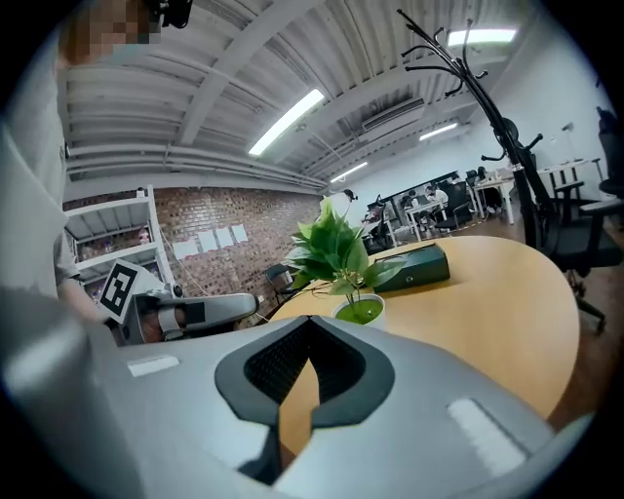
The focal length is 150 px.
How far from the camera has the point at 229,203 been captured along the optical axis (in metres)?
2.351

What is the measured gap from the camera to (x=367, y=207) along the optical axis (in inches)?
209.08

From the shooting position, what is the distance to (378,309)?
25.5cm

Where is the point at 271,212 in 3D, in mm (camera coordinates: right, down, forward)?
(-851, -717, 3158)

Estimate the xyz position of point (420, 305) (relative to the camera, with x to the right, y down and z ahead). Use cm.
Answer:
(28.4, 15.4, 31.5)

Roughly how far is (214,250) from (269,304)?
1.276 metres

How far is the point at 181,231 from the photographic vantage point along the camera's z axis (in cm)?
161.2

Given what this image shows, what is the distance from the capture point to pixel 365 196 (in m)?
5.236

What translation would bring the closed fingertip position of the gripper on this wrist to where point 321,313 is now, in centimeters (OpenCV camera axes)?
(4.5, 18.7, 39.0)

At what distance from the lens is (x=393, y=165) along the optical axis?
4394 millimetres

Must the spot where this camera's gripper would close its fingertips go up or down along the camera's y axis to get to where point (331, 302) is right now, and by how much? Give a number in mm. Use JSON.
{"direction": "down", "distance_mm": 167}

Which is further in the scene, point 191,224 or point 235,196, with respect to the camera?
point 235,196

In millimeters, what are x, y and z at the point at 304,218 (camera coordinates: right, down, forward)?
(-160, -757, 4137)

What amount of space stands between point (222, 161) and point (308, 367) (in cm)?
273.4

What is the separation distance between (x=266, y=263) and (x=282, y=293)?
71.4 cm

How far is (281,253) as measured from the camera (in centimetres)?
306.3

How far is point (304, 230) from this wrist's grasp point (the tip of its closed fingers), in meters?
0.159

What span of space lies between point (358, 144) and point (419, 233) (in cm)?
292.4

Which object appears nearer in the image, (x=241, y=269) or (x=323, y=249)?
(x=323, y=249)

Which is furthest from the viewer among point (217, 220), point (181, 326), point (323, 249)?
point (217, 220)

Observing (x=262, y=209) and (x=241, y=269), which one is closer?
(x=241, y=269)

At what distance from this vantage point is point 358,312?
0.275 m

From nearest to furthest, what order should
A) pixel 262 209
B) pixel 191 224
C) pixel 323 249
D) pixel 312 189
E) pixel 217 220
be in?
pixel 323 249, pixel 191 224, pixel 217 220, pixel 262 209, pixel 312 189

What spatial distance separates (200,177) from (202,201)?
0.421 m

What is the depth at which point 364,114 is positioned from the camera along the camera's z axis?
94.83 inches

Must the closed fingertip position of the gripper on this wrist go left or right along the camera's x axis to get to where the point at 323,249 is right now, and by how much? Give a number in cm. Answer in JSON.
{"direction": "right", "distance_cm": 2.7}

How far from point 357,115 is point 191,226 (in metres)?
3.637
